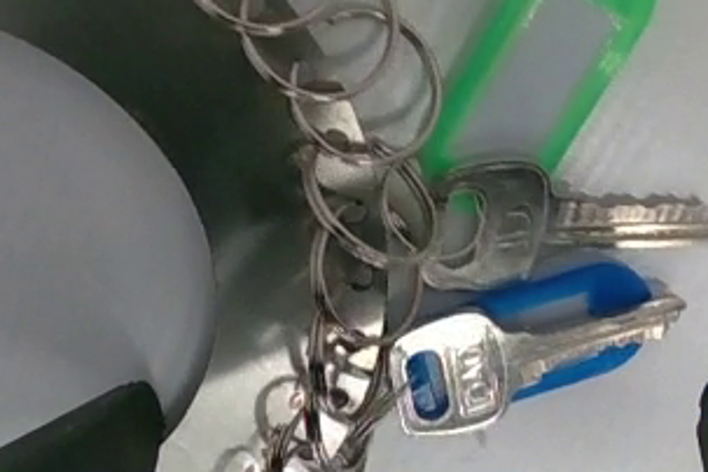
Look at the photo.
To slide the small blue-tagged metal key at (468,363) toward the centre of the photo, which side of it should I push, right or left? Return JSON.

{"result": "right"}

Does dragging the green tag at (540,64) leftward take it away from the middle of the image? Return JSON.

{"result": "no"}

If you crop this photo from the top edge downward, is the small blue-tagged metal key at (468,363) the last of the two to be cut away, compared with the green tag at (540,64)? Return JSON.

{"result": "yes"}

